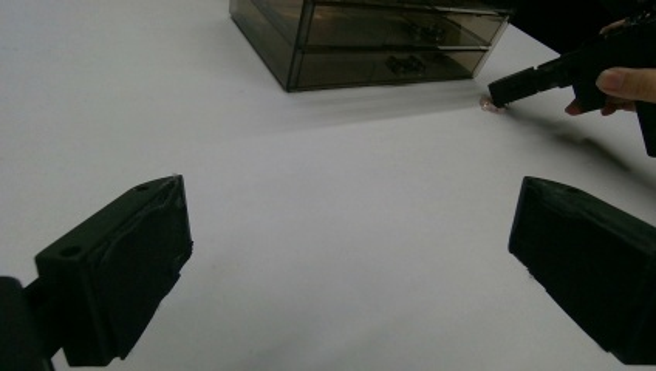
Give me the range from the camera to the spot at pixel x=269, y=317. I need it in cm. Return JSON.

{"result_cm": 14.0}

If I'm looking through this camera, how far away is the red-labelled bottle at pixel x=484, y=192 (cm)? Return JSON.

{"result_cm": null}

Give the 3D distance separating the spot at pixel x=347, y=277 and the spot at pixel x=489, y=139. I need it in cm. Return JSON.

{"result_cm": 20.3}

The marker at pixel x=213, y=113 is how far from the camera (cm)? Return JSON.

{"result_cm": null}

